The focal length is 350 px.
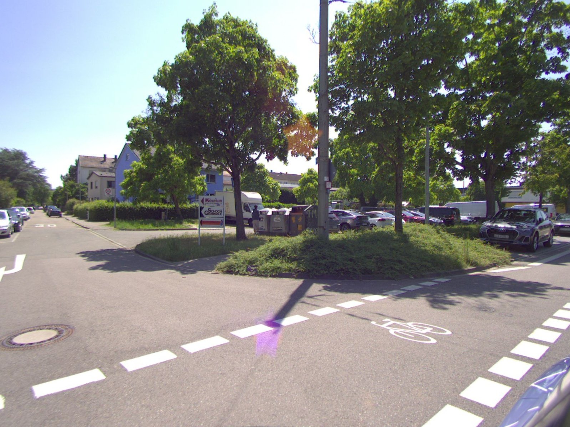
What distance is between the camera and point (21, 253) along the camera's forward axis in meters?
11.4

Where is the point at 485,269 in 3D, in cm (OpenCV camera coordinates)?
(534, 145, 996)

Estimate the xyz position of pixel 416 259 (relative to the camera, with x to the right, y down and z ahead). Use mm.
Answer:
(3262, 1111, 9116)

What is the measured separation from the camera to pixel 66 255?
36.5 feet

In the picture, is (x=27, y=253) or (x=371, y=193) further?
(x=371, y=193)

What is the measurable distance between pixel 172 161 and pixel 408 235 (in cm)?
2186

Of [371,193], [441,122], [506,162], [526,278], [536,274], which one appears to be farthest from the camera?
[371,193]

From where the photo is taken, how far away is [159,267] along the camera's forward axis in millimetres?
9252

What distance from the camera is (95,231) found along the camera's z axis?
855 inches

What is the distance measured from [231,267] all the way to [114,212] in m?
31.0

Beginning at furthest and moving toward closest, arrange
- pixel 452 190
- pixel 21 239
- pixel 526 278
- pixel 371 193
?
1. pixel 452 190
2. pixel 371 193
3. pixel 21 239
4. pixel 526 278

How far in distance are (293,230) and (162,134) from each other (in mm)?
9059

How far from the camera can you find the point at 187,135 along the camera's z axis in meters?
14.0

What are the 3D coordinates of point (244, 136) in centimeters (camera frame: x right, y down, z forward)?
(-223, -409, 1925)

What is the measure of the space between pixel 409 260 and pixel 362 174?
145 feet

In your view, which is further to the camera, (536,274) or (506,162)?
(506,162)

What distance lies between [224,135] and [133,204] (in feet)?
56.5

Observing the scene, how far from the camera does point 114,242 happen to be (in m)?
15.7

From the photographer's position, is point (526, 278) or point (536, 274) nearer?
point (526, 278)

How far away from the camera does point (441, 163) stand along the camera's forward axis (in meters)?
22.0

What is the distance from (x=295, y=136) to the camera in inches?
642

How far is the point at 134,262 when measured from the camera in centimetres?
1009

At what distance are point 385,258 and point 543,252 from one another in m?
9.07
